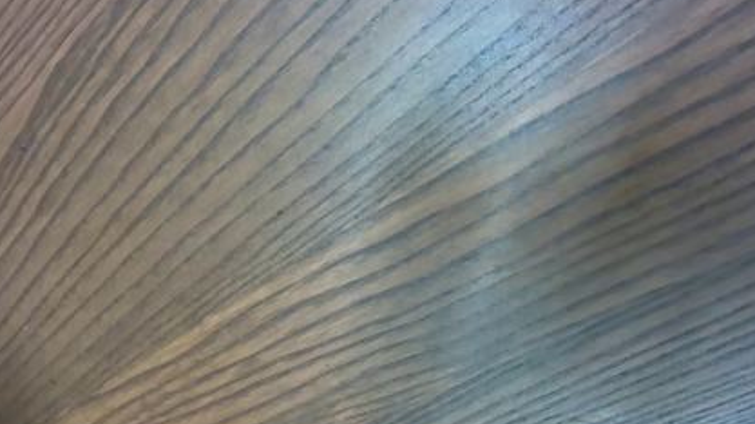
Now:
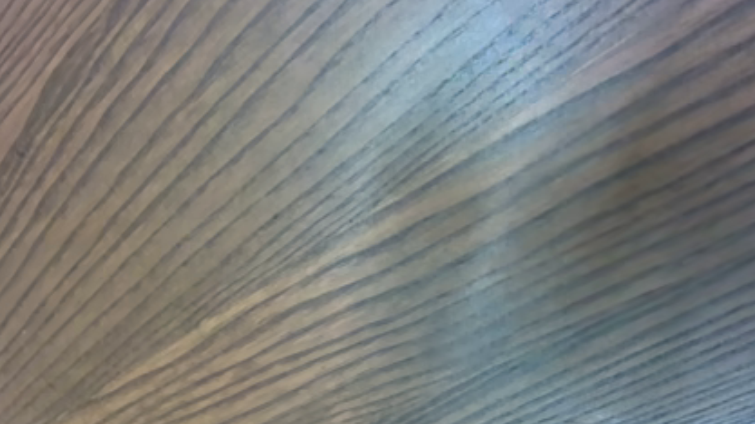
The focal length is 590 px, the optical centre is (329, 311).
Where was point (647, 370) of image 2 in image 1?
[653, 368]
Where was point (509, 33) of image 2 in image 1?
[517, 28]
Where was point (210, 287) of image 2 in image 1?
[214, 283]
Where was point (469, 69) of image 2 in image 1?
[477, 65]
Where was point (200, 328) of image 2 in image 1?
[203, 325]
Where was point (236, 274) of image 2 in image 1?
[239, 270]
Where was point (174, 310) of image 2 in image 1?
[177, 306]
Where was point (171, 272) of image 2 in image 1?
[174, 268]
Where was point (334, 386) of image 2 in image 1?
[337, 384]
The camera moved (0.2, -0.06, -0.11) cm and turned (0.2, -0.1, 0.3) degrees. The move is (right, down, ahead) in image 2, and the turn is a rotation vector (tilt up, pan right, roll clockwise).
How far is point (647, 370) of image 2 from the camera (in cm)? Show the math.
In image 1: (653, 368)
Lens distortion: small
Without the rotation = (653, 368) rotated by (-0.2, 0.1, -0.3) degrees = (655, 368)
Disparity in x = 655 − 647 = 8 px, too small to triangulate
Depth by eye ≈ 19.8 cm
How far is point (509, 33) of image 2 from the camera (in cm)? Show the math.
In image 1: (517, 28)
Lens distortion: small
Without the rotation = (517, 28) rotated by (-0.2, 0.1, -0.3) degrees = (516, 29)
Disparity in x = 516 − 509 = 7 px, too small to triangulate
Depth by eye ≈ 17.7 cm
